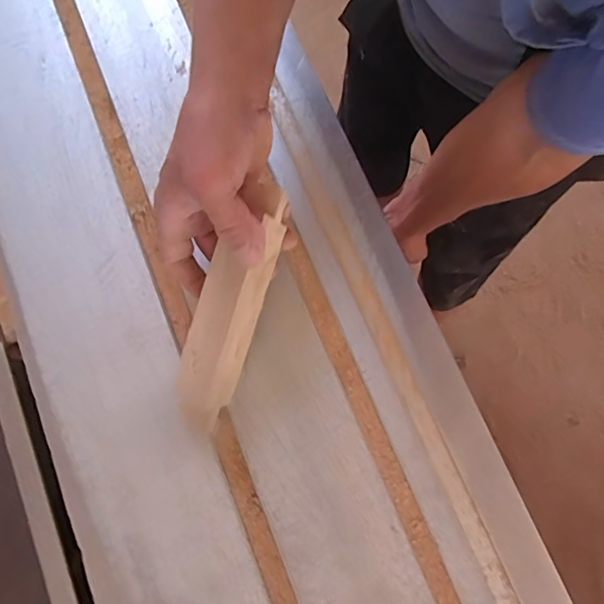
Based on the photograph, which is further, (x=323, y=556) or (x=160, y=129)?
(x=160, y=129)

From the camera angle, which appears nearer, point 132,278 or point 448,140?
point 132,278

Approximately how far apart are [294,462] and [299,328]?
0.329 feet

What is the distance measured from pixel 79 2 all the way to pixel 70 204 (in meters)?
0.200

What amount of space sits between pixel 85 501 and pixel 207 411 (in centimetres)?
11.3

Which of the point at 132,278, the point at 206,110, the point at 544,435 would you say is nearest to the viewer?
the point at 206,110

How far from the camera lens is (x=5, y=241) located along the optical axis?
0.395 m

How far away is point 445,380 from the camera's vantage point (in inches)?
14.38

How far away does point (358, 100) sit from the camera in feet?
2.436

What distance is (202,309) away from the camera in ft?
1.068

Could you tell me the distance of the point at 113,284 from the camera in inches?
14.98

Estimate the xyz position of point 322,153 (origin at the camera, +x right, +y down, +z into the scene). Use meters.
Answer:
(0.017, -0.126, 0.407)

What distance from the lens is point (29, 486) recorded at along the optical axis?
349mm

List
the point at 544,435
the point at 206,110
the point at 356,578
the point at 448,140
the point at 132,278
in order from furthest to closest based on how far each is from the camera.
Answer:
the point at 544,435 → the point at 448,140 → the point at 132,278 → the point at 356,578 → the point at 206,110

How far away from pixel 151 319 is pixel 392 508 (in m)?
0.229

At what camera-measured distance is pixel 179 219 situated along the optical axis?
32.1cm

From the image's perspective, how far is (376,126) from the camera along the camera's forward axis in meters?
0.792

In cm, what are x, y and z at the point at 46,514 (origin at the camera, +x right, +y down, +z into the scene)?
(-18.5, 15.3, 34.3)

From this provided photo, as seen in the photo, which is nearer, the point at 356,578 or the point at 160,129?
the point at 356,578

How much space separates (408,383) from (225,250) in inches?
6.70

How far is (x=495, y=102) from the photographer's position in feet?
1.316

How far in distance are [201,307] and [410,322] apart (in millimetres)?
161

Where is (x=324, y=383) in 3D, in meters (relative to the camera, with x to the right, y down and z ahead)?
(0.017, 0.062, 0.362)
